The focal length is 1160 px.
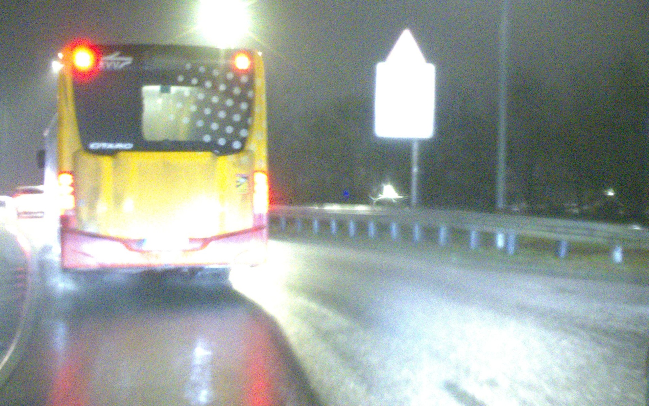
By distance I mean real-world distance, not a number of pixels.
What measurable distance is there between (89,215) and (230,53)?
8.03 feet

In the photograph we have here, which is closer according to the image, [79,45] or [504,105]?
[79,45]

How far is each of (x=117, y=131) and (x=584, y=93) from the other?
60.7 meters

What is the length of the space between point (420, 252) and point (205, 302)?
7.83 m

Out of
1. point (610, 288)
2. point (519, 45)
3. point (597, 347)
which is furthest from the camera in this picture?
point (519, 45)

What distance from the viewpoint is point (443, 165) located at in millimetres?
25586

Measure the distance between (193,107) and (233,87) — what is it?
522 millimetres

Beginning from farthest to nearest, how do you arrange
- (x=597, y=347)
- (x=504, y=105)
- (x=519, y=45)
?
(x=504, y=105)
(x=519, y=45)
(x=597, y=347)

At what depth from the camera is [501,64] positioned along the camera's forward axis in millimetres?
25474

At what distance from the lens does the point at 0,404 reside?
7780mm

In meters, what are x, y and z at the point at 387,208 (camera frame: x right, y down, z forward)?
(1.44, 0.20, 25.74)

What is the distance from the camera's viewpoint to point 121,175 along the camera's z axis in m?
13.2

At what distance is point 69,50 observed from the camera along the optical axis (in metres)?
13.2

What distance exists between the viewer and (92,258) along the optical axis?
13222 millimetres

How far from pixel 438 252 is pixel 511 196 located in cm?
238

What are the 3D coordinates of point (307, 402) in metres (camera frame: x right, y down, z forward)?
(-0.10, 1.36, 7.76)

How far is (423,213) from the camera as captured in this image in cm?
2206

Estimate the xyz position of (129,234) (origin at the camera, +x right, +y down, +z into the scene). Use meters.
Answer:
(-2.21, 0.41, 13.26)

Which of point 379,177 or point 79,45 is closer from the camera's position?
point 79,45

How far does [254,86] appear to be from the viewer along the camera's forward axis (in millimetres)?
13601

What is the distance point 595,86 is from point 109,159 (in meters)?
60.5

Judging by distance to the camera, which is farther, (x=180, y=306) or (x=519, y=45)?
(x=519, y=45)

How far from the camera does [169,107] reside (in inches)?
525
